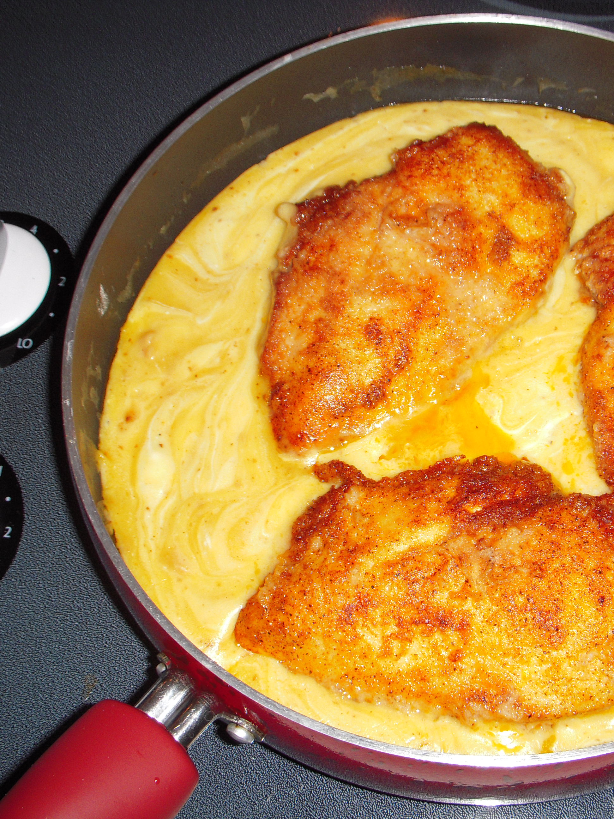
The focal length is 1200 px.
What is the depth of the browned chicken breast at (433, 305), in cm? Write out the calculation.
Endpoints: (260, 362), (566, 197)
Physical span ≈ 14.1 cm
Apparent span = √((566 − 260)² + (362 − 197)²) = 348 px
Distance from the camera = focal length × physical span / apparent span = 1200 × 14.1 / 348 = 48.6 cm
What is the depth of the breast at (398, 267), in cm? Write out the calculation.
Endpoints: (261, 370), (571, 205)
Physical span ≈ 14.2 cm
Apparent span = √((571 − 261)² + (370 − 205)²) = 351 px
Distance from the camera = focal length × physical span / apparent span = 1200 × 14.2 / 351 = 48.5 cm
